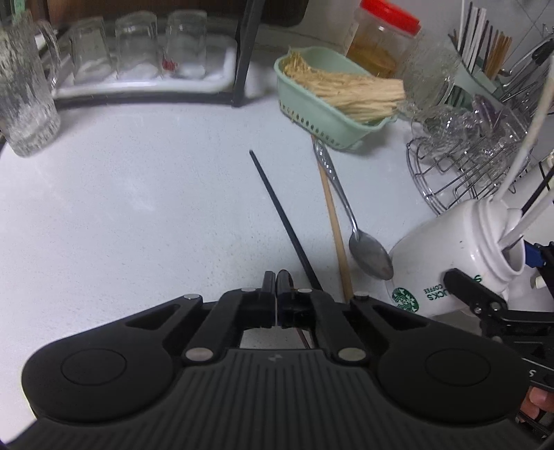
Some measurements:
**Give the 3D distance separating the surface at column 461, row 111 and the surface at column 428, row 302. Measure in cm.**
24.5 centimeters.

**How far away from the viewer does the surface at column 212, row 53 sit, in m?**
0.306 meters.

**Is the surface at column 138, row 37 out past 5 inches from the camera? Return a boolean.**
True

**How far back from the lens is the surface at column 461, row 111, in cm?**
25.2 centimeters.

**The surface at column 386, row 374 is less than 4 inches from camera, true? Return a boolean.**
True

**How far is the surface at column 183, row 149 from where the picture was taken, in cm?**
24.2 centimeters.

